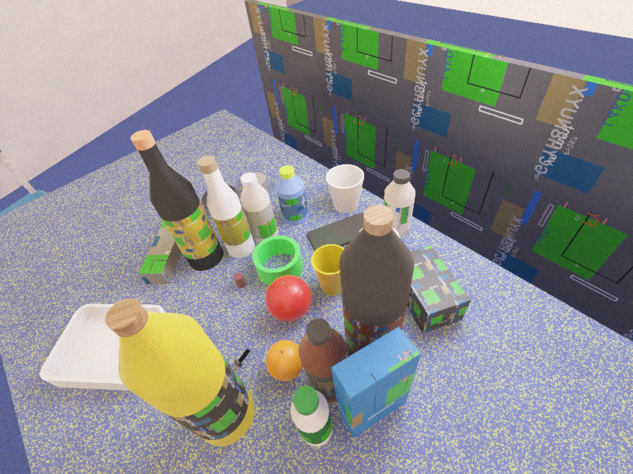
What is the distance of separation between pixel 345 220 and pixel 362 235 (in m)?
0.404

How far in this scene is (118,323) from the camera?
0.294 metres

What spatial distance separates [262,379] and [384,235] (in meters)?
0.351

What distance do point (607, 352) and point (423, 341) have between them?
27.7 cm

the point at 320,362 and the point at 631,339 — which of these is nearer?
the point at 320,362

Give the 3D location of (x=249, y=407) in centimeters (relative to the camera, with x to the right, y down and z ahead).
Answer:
(-9.8, 25.1, 50.6)

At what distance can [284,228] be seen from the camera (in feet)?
2.575

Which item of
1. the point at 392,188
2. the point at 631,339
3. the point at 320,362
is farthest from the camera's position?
the point at 631,339

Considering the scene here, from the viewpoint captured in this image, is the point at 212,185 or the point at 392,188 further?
the point at 392,188

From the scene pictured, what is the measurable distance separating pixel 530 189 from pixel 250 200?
583mm

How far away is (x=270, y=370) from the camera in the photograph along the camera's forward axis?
52.9 centimetres

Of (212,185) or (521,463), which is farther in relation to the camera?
(212,185)

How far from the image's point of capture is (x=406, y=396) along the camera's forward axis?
490mm

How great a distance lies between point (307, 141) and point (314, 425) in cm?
102.8

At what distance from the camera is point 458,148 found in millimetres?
799

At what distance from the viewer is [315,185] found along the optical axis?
87.7 cm

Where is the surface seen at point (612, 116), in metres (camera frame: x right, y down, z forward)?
(0.474, -0.193, 0.551)

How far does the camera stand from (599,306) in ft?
2.483

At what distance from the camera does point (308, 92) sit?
109.7 cm

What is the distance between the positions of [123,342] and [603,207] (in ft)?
2.599

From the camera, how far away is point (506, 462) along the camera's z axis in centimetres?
45.6

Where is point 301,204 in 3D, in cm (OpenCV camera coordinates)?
(-3.4, -7.2, 75.0)

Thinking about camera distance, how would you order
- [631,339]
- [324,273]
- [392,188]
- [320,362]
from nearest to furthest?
[320,362] < [324,273] < [392,188] < [631,339]
